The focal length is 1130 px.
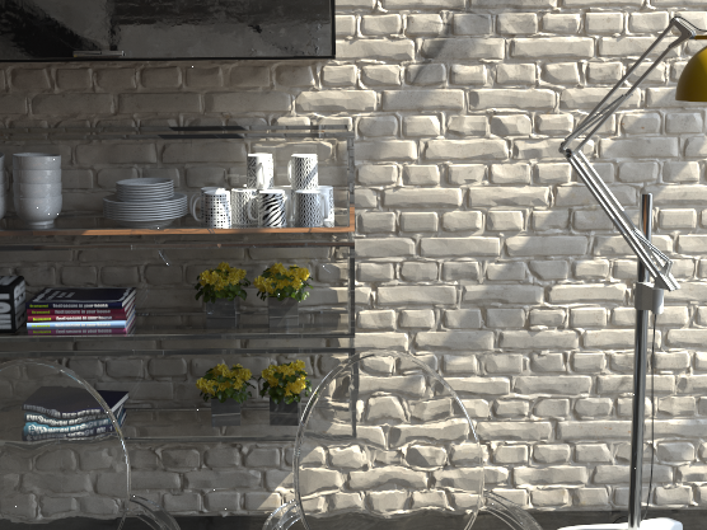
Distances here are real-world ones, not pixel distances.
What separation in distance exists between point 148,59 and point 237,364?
1021mm

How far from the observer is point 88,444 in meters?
2.20

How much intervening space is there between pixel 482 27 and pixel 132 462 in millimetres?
1797

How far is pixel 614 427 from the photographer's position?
12.3ft

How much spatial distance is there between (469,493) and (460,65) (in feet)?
5.43

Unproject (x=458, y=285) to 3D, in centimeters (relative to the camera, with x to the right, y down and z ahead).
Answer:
(34, 7, 363)

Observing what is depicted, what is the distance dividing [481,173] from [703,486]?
4.28 feet

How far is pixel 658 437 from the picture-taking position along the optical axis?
148 inches

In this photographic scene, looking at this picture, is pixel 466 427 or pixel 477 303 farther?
pixel 477 303

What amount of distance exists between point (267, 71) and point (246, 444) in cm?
122

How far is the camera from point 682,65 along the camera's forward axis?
11.5 ft

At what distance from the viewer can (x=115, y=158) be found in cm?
348

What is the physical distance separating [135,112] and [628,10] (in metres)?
1.55

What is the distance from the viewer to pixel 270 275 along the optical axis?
3.41m

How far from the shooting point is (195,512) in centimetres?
375

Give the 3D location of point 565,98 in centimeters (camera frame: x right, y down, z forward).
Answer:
(66, -52, 351)

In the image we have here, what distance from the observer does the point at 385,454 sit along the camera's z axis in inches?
87.6

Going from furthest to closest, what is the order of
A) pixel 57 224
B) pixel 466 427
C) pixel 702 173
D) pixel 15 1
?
pixel 702 173
pixel 57 224
pixel 15 1
pixel 466 427

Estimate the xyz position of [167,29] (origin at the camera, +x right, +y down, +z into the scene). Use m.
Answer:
(-0.51, -0.64, 3.05)

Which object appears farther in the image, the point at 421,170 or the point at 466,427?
the point at 421,170

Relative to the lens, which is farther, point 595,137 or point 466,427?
point 595,137

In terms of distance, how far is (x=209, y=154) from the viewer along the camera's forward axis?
3485 millimetres

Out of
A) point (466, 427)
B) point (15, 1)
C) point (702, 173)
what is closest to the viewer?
point (466, 427)
